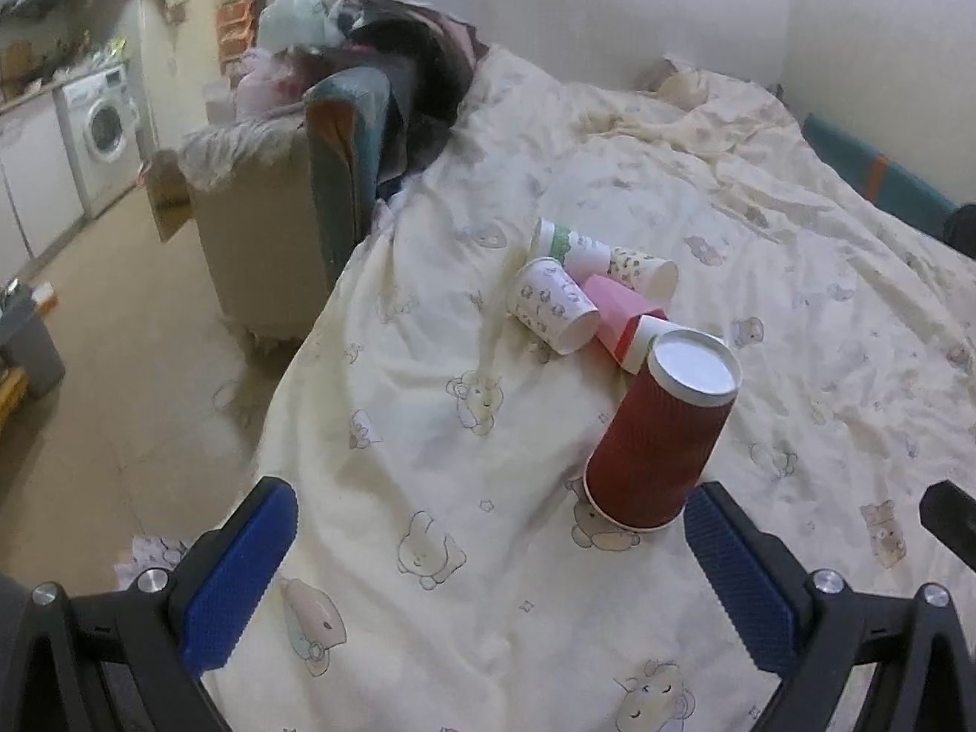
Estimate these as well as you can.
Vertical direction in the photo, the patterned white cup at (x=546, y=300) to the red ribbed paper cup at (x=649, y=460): down.
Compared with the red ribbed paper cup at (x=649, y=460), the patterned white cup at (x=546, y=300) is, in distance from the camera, farther.
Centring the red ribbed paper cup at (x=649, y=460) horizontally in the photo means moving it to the left.
